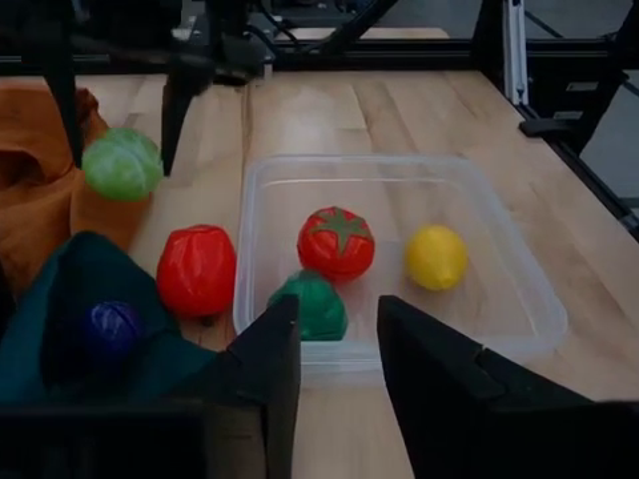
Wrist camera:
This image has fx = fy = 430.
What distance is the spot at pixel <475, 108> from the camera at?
54.9 centimetres
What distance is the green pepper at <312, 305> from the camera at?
25.0 centimetres
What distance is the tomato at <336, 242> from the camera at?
28.3 centimetres
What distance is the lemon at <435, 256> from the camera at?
29.3 centimetres
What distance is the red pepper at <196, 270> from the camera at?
26.4 centimetres
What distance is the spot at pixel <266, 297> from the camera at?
31.0 centimetres
